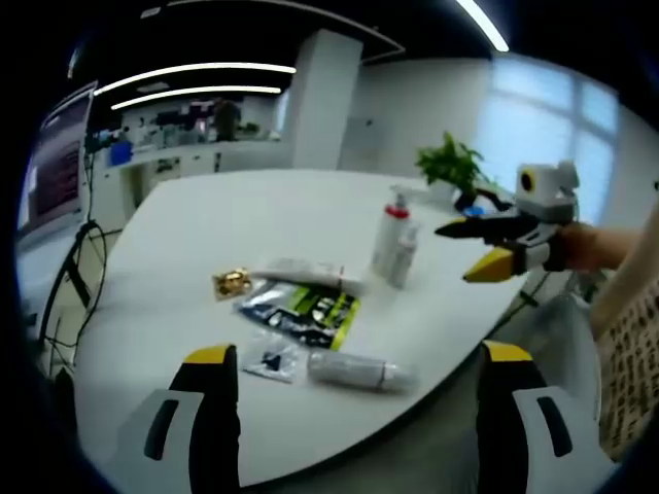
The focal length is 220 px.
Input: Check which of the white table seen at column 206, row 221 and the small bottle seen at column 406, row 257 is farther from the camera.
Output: The white table.
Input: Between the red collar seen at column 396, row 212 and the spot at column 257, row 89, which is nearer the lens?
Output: The red collar seen at column 396, row 212.
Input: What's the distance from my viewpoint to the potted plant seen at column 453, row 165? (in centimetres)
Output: ~93.1 cm.
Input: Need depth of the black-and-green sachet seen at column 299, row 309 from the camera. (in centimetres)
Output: ~29.9 cm.
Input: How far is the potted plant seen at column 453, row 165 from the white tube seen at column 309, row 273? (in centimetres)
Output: ~94.4 cm.
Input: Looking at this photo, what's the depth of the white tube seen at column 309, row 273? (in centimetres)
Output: ~34.3 cm.
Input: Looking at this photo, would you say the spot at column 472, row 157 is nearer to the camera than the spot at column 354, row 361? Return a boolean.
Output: False
